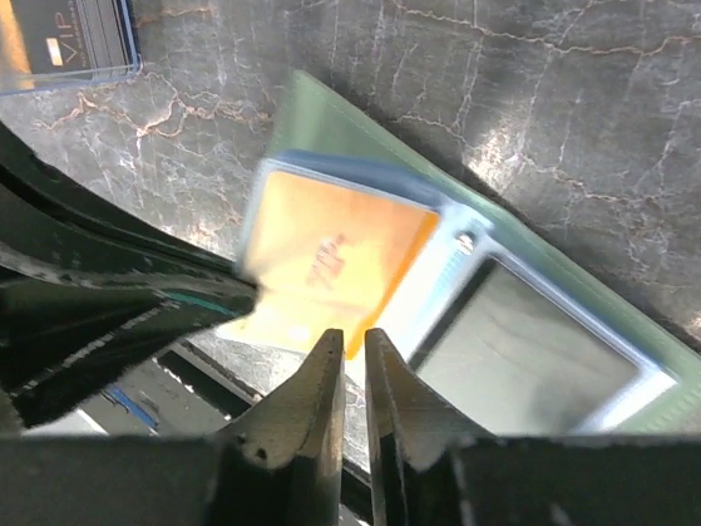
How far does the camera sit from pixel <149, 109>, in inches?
It's roughly 9.8 inches from the lens.
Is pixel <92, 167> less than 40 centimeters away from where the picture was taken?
yep
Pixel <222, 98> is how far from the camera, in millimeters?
Close to 219 millimeters.
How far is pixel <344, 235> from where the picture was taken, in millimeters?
I'd say 173 millimeters.
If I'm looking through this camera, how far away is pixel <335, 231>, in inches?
The depth is 6.8 inches.
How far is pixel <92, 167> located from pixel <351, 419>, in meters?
About 0.197 meters apart.
